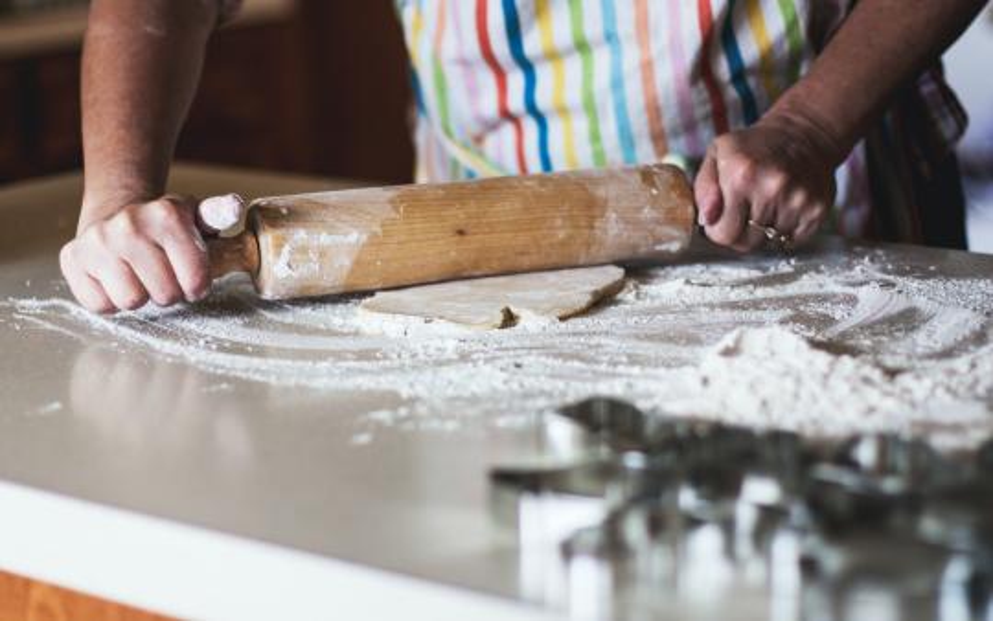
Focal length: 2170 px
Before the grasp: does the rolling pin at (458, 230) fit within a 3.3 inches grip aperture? Yes
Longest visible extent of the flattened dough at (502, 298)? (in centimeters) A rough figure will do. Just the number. 16
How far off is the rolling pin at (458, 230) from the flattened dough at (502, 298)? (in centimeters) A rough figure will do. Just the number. 6
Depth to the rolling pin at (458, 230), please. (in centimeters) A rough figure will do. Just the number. 133
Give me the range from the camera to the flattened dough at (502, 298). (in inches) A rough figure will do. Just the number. 51
